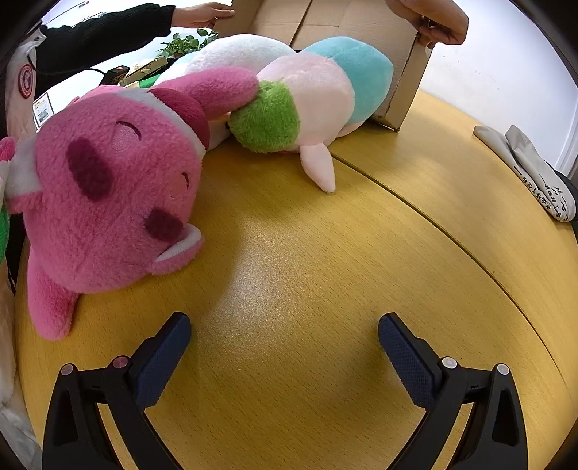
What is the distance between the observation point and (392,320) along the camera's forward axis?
93 mm

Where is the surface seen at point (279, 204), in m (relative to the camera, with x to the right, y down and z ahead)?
(-0.007, -0.023, 0.169)

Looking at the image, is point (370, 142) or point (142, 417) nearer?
point (142, 417)

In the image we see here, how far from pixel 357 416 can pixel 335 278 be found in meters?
0.079

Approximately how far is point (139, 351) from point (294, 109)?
0.170 m

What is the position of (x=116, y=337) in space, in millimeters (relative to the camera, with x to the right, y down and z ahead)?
(-106, 61, 98)

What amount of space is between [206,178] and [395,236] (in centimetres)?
16.7

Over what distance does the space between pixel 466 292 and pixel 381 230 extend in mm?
81

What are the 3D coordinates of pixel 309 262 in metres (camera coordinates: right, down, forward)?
(0.013, 0.017, 0.137)

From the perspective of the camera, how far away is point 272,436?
0.073 meters

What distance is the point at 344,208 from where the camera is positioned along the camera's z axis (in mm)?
167

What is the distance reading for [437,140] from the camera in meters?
0.283

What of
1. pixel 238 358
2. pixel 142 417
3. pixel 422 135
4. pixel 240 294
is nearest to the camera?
pixel 142 417

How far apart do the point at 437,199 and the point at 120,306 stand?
276mm

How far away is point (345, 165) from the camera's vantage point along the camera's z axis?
0.207 meters

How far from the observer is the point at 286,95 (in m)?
0.138

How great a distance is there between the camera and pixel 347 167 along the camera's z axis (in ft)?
0.678

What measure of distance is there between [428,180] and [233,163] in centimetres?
20.1

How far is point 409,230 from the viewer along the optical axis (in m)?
0.156

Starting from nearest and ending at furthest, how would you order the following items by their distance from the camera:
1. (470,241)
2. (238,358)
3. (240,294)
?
(238,358) < (240,294) < (470,241)

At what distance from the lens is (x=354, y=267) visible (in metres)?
0.134

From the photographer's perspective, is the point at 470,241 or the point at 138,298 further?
the point at 470,241
